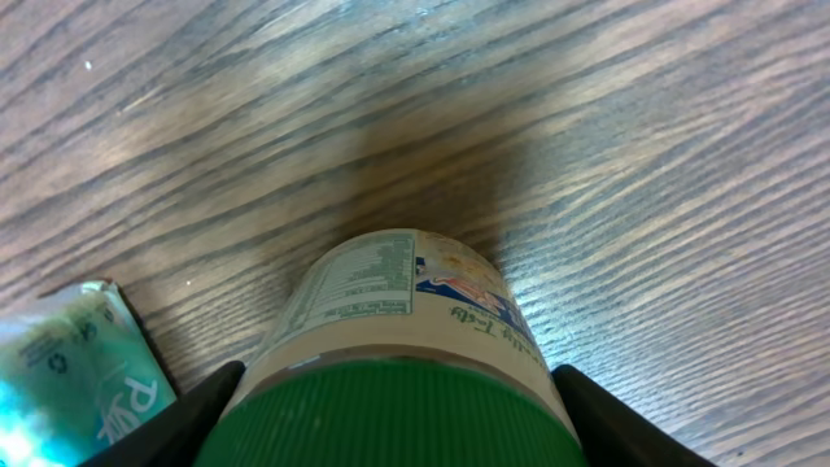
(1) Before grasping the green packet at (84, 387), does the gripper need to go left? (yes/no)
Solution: yes
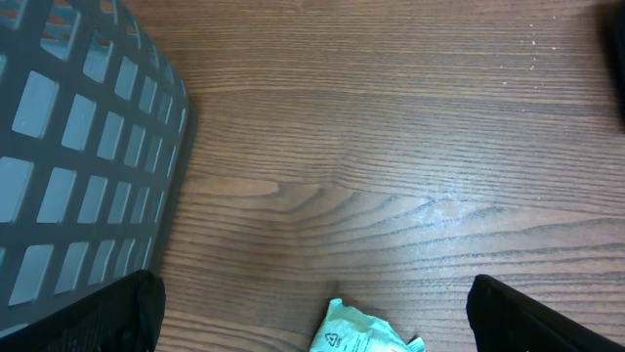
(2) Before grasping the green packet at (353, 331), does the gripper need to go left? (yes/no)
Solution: no
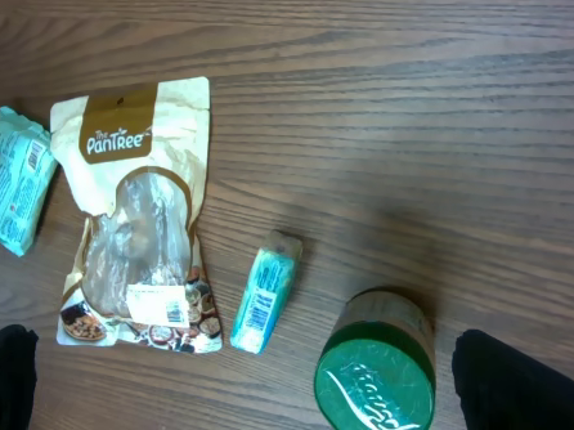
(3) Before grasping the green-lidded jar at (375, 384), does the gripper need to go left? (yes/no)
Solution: no
